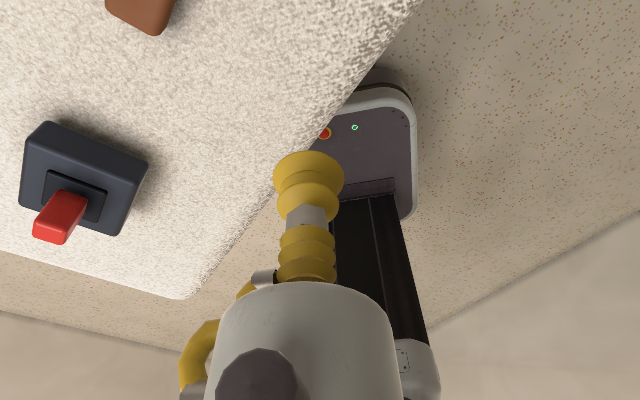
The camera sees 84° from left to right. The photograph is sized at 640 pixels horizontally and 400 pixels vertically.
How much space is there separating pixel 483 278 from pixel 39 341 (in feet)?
9.25

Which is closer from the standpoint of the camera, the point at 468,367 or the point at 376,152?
the point at 376,152

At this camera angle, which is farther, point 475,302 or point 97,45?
point 475,302

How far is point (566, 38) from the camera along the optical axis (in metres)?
1.18

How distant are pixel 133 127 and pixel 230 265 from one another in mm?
1621

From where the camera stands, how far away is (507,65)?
123.9 cm

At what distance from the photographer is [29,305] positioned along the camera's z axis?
225.9 centimetres

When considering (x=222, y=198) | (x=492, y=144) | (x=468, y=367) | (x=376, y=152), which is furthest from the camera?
(x=468, y=367)

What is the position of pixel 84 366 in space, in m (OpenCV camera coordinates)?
(-1.550, 1.096, 2.356)

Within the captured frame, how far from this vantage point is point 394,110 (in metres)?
1.07

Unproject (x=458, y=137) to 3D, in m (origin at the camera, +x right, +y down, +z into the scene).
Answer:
(0.557, -0.251, 1.440)

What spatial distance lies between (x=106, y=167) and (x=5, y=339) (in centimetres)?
260.3

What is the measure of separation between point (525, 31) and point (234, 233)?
1150mm

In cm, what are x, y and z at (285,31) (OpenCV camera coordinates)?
(-3.8, -18.4, 39.0)

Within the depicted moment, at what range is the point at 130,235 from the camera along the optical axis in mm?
616

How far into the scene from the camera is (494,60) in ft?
4.02

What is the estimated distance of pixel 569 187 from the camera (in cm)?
163.6

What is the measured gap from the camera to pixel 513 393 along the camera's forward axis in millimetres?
1896

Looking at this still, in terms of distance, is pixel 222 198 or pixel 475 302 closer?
pixel 222 198

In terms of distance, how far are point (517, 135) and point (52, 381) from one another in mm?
2921

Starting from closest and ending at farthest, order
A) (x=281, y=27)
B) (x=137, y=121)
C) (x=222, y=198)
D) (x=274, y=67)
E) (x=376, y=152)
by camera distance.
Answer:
(x=281, y=27) → (x=274, y=67) → (x=137, y=121) → (x=222, y=198) → (x=376, y=152)

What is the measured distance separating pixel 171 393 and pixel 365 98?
99.48 inches

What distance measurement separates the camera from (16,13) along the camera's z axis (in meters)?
0.37
